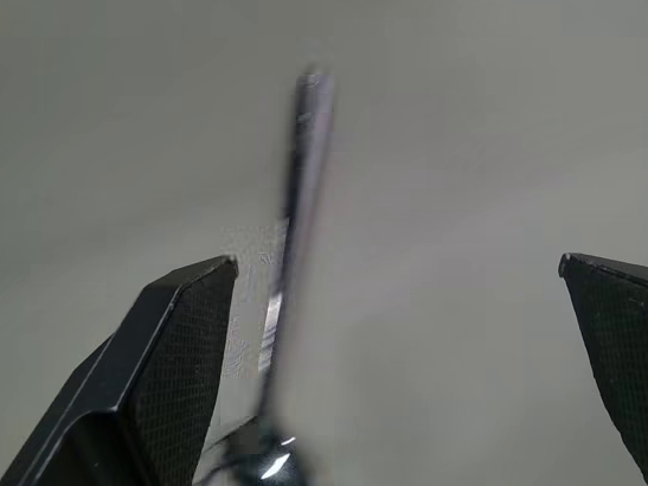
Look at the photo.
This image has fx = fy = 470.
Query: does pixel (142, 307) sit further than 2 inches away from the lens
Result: Yes.
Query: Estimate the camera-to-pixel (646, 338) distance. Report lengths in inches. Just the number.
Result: 2.9
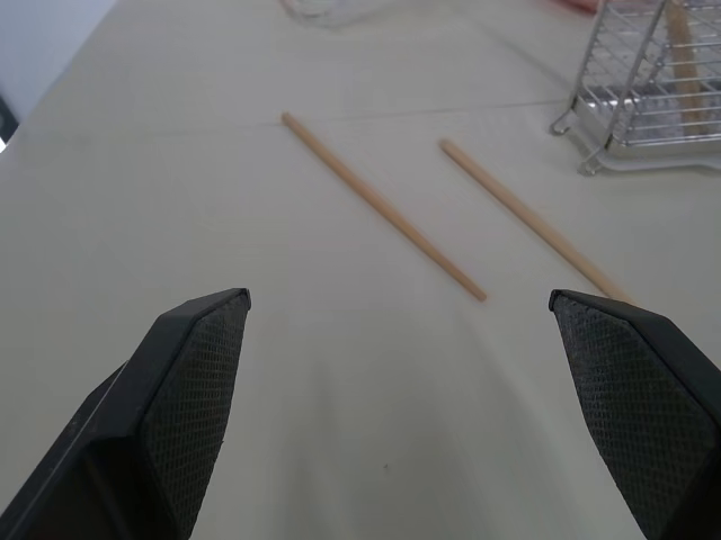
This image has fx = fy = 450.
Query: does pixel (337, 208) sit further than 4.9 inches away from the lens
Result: Yes.
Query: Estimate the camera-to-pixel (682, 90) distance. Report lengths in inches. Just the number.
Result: 10.6
